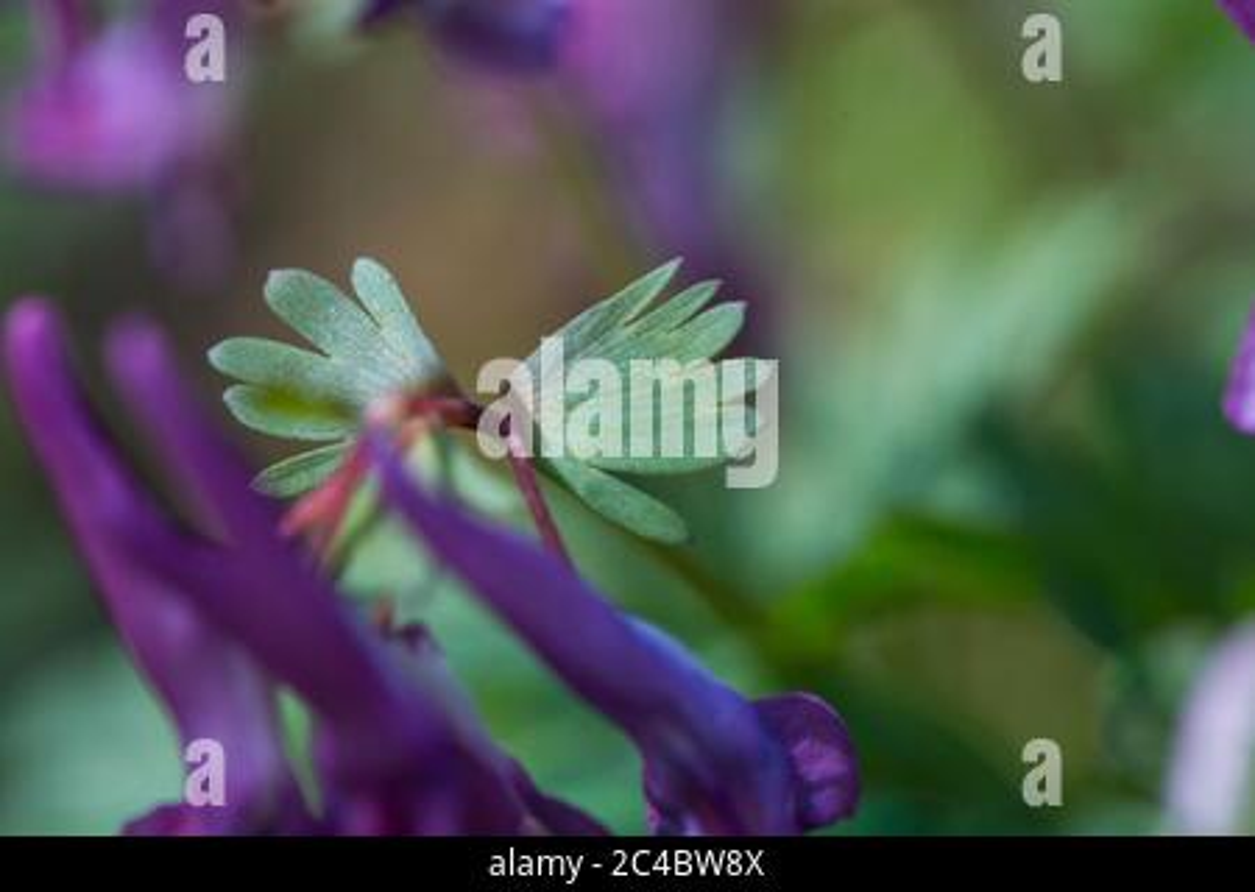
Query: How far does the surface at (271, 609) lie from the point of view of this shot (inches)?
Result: Approximately 4.6 inches.
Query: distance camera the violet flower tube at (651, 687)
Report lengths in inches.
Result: Approximately 4.8 inches.
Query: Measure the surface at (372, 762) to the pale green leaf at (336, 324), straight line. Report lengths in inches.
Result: Approximately 0.6 inches.
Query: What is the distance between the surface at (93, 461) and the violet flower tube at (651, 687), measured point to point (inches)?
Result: Approximately 0.7 inches.
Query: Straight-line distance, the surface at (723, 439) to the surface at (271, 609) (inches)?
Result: Approximately 0.7 inches.
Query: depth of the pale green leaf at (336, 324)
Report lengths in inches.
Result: Approximately 5.0 inches.
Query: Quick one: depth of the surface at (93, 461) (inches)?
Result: Approximately 4.7 inches.
